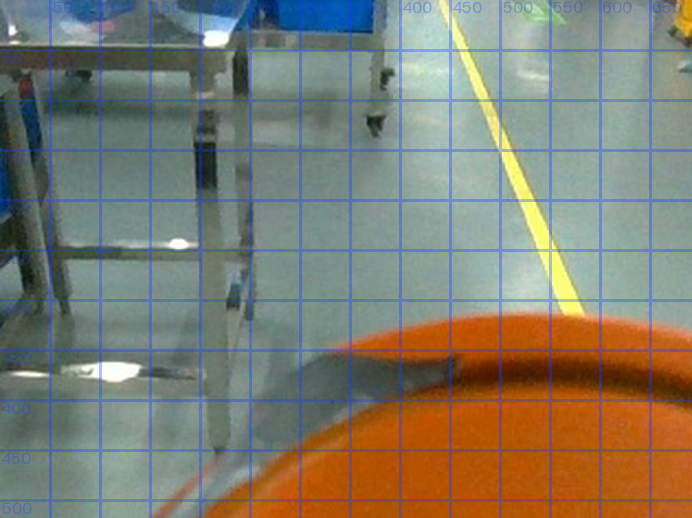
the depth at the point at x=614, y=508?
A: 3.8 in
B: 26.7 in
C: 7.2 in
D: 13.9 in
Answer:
A: 3.8 in
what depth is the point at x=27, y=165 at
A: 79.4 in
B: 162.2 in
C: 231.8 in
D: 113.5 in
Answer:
A: 79.4 in
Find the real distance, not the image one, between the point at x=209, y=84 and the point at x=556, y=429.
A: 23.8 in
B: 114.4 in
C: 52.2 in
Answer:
C: 52.2 in
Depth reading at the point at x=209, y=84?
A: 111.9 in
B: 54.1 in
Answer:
B: 54.1 in
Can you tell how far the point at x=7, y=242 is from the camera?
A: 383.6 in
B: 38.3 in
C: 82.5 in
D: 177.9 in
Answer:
C: 82.5 in
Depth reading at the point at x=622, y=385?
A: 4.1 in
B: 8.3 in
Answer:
A: 4.1 in
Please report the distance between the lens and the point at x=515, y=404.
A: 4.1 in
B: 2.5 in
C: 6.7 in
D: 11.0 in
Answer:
A: 4.1 in
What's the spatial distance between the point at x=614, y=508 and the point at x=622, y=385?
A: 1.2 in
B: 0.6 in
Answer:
B: 0.6 in
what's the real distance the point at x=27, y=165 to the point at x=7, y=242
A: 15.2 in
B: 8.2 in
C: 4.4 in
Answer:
B: 8.2 in
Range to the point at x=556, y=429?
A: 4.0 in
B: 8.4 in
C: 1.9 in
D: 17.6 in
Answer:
A: 4.0 in
